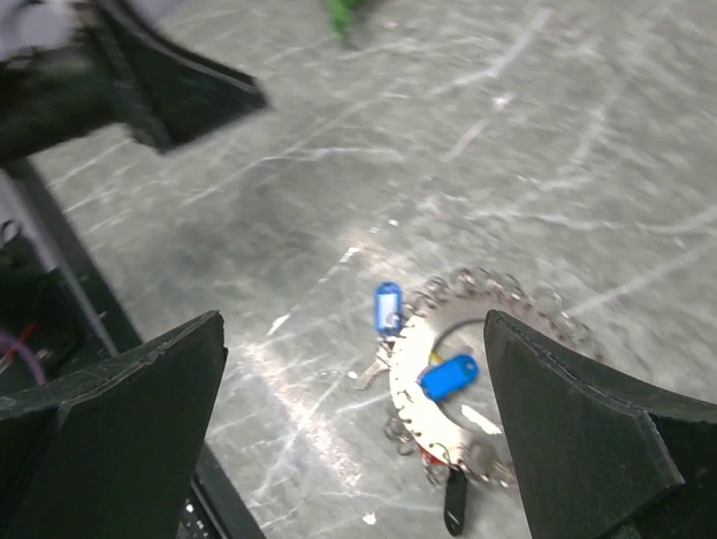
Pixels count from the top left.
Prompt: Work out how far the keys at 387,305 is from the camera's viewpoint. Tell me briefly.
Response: Somewhere near 39 centimetres.

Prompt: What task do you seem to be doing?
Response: Picking something up

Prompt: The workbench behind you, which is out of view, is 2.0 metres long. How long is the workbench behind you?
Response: The workbench behind you is 2.0 metres long.

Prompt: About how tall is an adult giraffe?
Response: An adult giraffe is usually about 4.5 to 5.5 metres tall.

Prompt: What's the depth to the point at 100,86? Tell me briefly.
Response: Close to 31 centimetres.

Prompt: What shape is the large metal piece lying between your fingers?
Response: A round ring

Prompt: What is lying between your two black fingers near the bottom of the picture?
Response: A bunch of keys

